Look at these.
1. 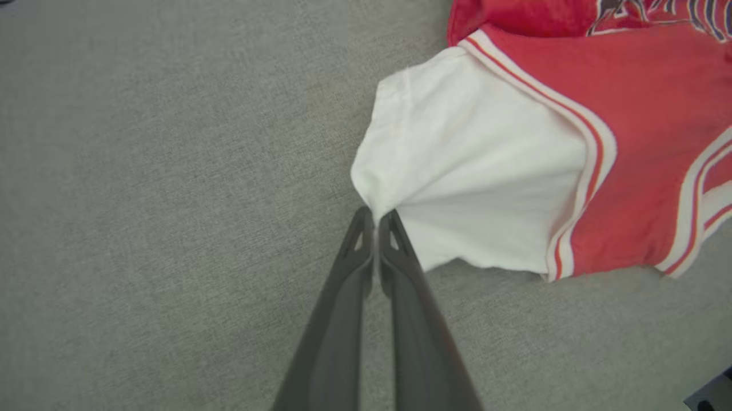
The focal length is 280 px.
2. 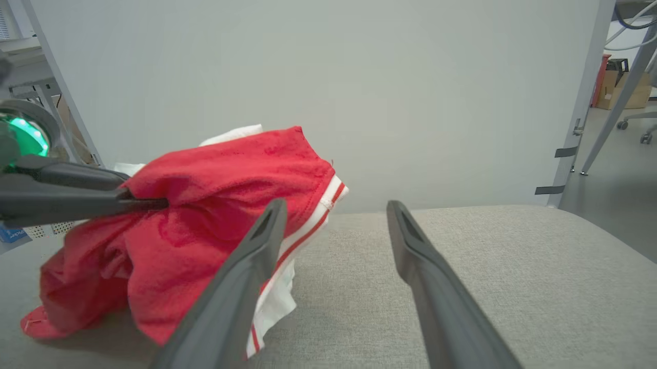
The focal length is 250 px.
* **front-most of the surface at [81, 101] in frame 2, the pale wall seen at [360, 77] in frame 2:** the pale wall seen at [360, 77] in frame 2
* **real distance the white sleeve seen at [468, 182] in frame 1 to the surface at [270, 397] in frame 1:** 15.2 centimetres
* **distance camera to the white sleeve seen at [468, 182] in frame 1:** 13.9 centimetres
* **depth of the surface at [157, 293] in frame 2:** 13.7 centimetres
